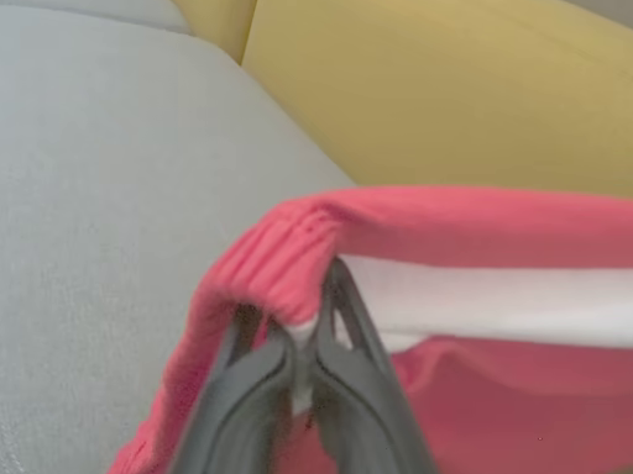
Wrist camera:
The range from the camera to the grey sofa seat at (85,182) is 26.5 inches.
For pixel (280,156) versus pixel (179,30), the deeper object is pixel (179,30).
As the crow flies, the grey sofa seat at (85,182) to pixel (179,30) is 33.3 inches.
As for pixel (73,147) and pixel (219,112), the farther away is pixel (219,112).
Between pixel (411,68) and pixel (101,377), the greater distance from the camera belongs to pixel (411,68).
The range from the camera to pixel (78,328) is 19.4 inches.
